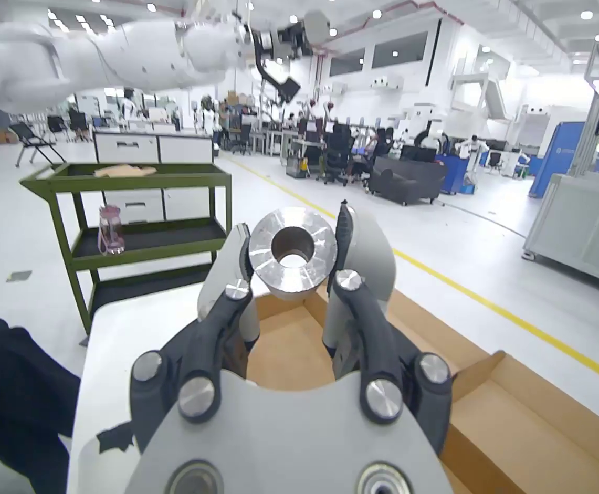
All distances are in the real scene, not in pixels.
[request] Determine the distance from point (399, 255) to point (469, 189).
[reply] Approx. 3.24 metres.
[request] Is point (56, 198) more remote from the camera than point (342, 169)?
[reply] No.
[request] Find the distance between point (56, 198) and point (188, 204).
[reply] Approx. 1.15 metres.
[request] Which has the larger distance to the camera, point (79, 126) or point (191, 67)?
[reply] Point (79, 126).
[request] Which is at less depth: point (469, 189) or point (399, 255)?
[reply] Point (399, 255).
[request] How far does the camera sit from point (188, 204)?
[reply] Approx. 1.95 metres.
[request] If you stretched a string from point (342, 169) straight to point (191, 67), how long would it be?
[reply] Approx. 4.40 metres.
